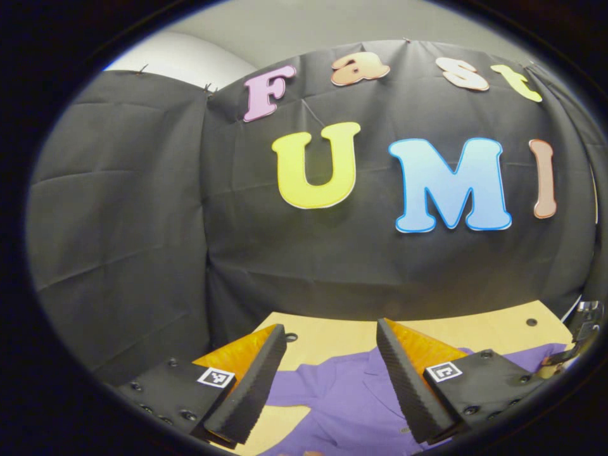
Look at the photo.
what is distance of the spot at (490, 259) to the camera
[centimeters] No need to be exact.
around 45 centimeters

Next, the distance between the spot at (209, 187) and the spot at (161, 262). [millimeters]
around 508 millimeters

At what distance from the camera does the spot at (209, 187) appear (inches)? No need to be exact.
around 39 inches

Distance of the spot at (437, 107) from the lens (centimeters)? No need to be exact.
around 48 centimeters

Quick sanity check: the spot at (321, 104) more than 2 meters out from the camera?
nope

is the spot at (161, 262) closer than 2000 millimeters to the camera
yep

